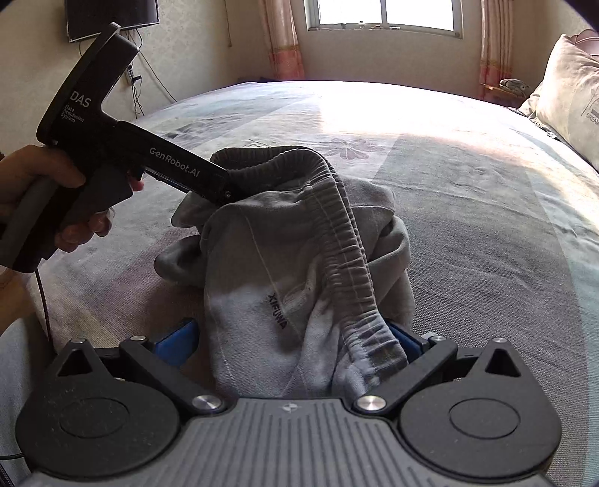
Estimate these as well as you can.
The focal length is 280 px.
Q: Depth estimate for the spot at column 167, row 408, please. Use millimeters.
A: Depth: 52 mm.
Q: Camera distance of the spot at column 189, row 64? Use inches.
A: Roughly 70.9 in.
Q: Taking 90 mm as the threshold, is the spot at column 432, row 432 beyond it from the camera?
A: no
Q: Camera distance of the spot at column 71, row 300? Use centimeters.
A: Its depth is about 21.1 cm.
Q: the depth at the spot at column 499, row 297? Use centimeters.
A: 16.6 cm, roughly.
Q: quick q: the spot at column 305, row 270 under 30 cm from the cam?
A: yes
